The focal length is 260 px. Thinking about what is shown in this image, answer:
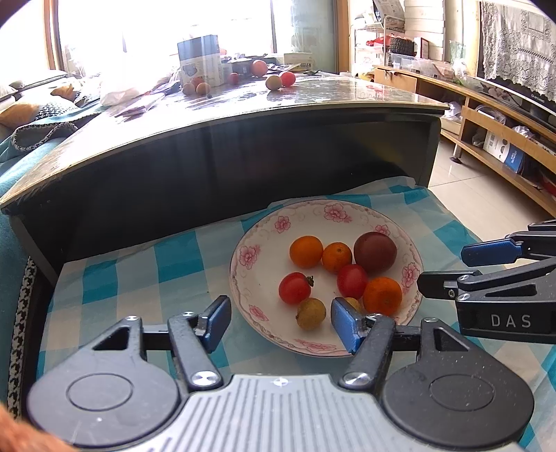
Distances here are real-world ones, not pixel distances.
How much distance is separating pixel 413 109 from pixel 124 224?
1.321 feet

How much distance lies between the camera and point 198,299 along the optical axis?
0.25 meters

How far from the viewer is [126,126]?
284mm

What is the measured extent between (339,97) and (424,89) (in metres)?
1.41

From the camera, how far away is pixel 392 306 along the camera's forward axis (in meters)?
0.20

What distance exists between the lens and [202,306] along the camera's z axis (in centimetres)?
24.7

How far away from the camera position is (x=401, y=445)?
3.5 centimetres

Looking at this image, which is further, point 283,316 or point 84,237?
point 84,237

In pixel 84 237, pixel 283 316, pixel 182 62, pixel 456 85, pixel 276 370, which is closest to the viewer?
pixel 276 370

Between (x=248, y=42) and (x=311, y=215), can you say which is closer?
(x=311, y=215)

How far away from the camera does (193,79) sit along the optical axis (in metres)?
0.47

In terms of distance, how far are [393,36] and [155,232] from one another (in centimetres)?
204.5

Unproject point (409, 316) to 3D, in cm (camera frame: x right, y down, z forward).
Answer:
(10.5, 6.2, 18.6)

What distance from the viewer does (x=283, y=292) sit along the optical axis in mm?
226

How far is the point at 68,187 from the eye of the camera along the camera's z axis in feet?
0.70

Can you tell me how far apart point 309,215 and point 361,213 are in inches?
2.38

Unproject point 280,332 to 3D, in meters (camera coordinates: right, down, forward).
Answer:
(0.001, 0.075, 0.204)

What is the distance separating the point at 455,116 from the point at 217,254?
4.711ft

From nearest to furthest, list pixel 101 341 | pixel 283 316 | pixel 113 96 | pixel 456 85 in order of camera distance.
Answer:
pixel 101 341
pixel 283 316
pixel 113 96
pixel 456 85

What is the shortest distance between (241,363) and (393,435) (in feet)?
0.61

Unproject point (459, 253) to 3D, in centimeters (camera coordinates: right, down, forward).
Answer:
(22.3, 1.6, 26.5)

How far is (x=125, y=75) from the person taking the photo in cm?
60.8
